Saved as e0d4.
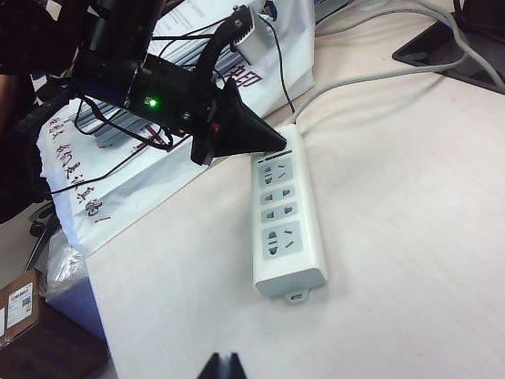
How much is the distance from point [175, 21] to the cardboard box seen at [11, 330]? 96.1 cm.
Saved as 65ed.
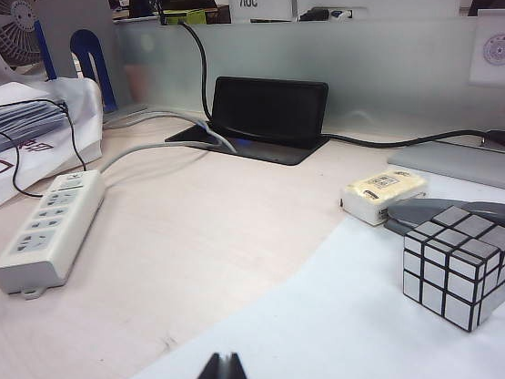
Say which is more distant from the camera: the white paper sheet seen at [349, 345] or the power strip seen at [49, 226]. The power strip.
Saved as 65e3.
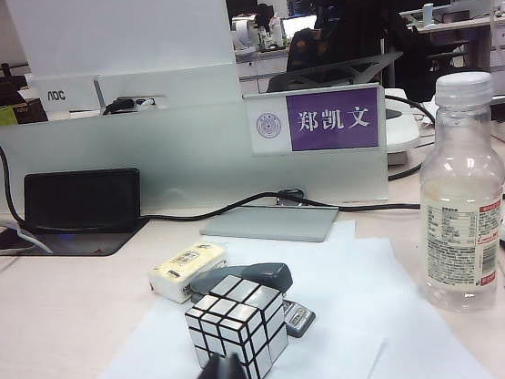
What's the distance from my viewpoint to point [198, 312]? 33.2 cm.
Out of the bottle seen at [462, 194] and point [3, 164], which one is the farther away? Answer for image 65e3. Point [3, 164].
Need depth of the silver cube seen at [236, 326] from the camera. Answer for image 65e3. 30.6 cm.
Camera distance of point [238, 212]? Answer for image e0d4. 44.5 cm.
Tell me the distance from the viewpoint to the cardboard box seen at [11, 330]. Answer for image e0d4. 114.9 cm.
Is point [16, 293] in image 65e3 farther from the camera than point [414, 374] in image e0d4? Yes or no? Yes.
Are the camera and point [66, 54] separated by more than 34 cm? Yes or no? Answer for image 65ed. Yes.
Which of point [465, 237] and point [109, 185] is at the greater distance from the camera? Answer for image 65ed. Point [109, 185].
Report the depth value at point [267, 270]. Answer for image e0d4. 33.3 cm.
